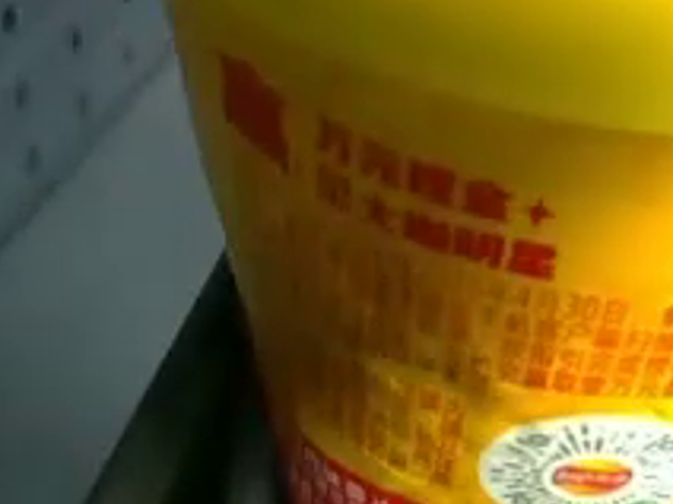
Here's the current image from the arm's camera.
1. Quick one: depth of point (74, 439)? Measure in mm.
Approximately 255 mm
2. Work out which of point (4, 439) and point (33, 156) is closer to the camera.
Point (4, 439)
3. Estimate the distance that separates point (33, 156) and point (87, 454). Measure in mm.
Approximately 92 mm
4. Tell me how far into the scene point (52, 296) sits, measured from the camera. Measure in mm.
Approximately 283 mm
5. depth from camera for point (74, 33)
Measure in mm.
Approximately 304 mm
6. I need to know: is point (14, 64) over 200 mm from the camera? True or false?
True
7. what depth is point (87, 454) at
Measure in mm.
Approximately 252 mm
